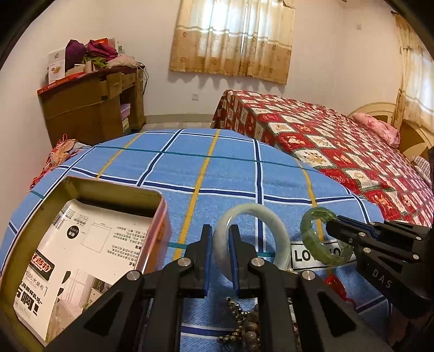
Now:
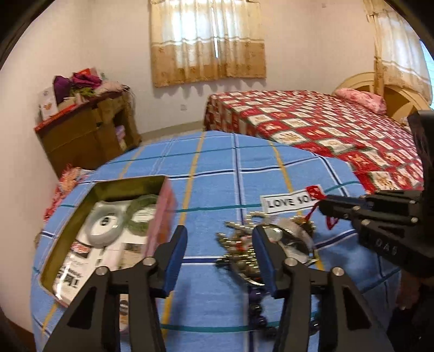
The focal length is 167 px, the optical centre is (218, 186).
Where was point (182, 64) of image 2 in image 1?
[204, 53]
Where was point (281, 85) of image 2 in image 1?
[299, 95]
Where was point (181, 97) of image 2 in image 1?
[195, 86]
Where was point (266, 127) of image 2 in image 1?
[289, 139]
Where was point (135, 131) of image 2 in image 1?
[141, 111]
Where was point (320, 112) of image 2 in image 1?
[341, 134]
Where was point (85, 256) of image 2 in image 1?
[46, 277]
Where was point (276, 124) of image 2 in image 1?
[300, 138]
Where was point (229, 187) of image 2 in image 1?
[246, 220]
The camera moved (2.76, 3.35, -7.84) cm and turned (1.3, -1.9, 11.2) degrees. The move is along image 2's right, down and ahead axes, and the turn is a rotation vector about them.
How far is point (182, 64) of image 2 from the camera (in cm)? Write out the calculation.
Same point in image 1: (204, 53)
Lens distortion: too large to triangulate
Estimated depth ≈ 159.8 cm
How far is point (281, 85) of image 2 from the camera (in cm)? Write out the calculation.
Same point in image 1: (299, 95)
Lens distortion: too large to triangulate
Estimated depth ≈ 205.7 cm
